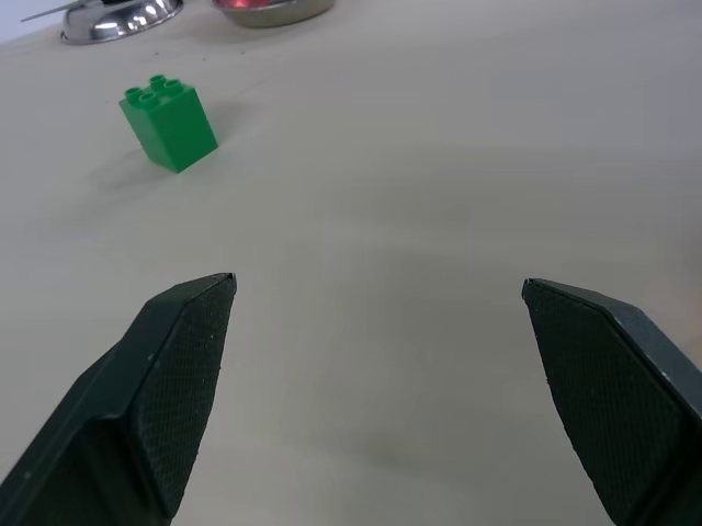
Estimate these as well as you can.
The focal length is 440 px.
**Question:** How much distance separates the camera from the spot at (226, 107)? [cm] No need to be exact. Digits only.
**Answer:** 28

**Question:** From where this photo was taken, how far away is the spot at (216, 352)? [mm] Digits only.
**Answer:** 89

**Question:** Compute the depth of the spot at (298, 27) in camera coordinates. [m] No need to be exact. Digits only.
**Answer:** 0.38

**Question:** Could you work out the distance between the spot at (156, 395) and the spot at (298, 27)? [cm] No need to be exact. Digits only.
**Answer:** 39

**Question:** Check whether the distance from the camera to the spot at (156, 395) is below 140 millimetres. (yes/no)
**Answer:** Yes.

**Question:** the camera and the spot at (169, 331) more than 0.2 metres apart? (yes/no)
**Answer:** No.

